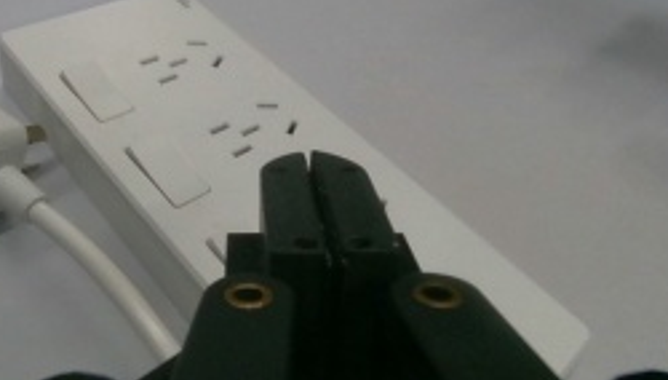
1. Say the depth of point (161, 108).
19.7 cm.
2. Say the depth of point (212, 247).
16.5 cm.
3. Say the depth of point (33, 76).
19.1 cm.
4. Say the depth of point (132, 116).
19.0 cm.
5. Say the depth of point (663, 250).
25.4 cm.
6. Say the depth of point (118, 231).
18.5 cm.
